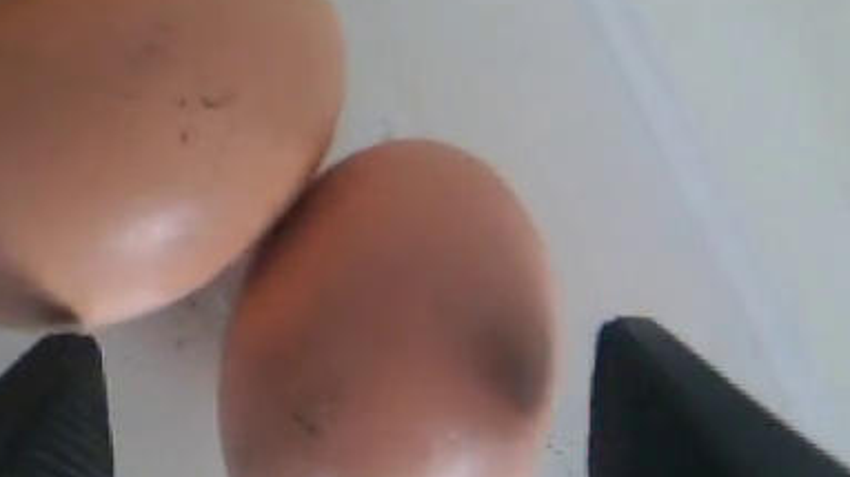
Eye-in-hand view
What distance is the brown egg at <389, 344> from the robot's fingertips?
0.3 in

